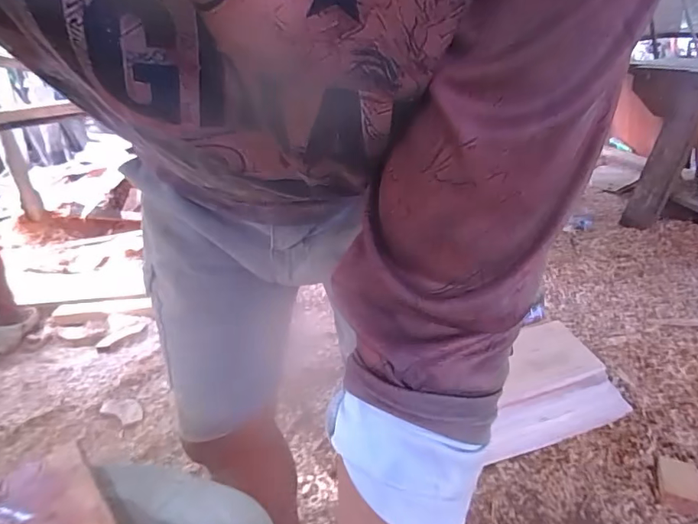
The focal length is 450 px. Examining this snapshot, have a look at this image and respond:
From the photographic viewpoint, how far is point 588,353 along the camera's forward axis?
1084mm

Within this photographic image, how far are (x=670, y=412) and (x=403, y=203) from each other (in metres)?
1.205

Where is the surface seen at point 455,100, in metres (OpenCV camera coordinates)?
(0.042, -0.064, 0.170)

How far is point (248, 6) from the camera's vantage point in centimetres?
15.1

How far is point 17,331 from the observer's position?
1.855 metres

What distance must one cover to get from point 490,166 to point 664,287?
162.2cm

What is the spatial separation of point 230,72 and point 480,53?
110mm

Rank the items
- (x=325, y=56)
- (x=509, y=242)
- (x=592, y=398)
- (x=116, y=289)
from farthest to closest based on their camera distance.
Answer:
(x=116, y=289) → (x=592, y=398) → (x=509, y=242) → (x=325, y=56)

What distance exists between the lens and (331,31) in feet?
0.529

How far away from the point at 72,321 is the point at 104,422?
0.639 meters

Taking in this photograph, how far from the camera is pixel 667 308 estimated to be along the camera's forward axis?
4.450 feet

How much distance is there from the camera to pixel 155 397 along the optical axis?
145.2 cm

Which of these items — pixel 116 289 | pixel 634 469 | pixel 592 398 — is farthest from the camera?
pixel 116 289

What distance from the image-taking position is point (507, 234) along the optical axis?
20.1 centimetres

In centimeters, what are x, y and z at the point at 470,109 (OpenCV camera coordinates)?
(4.9, -6.0, 17.0)

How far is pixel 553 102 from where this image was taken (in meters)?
0.167

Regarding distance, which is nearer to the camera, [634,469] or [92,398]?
[634,469]

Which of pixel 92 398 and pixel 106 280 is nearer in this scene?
pixel 92 398

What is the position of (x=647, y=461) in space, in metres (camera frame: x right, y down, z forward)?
(0.664, 0.438, 0.967)

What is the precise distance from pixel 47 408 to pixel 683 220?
2258 mm

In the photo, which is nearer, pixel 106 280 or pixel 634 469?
pixel 634 469

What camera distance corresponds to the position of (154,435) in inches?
52.18

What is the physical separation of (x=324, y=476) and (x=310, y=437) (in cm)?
12.7
